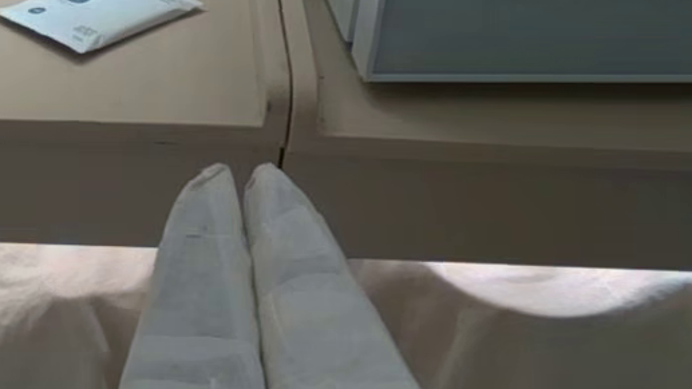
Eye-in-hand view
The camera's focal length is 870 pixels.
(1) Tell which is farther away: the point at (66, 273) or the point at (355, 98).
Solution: the point at (66, 273)
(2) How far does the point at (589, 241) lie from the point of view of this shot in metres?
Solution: approximately 0.616 meters
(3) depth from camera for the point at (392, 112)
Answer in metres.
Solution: approximately 0.566 meters
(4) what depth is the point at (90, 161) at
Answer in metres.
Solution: approximately 0.524 meters
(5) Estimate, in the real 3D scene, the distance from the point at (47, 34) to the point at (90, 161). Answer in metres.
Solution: approximately 0.115 meters
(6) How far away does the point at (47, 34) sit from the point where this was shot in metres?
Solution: approximately 0.578 meters
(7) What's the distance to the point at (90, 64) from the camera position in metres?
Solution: approximately 0.563 meters
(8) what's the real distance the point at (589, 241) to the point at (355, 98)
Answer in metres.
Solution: approximately 0.183 meters
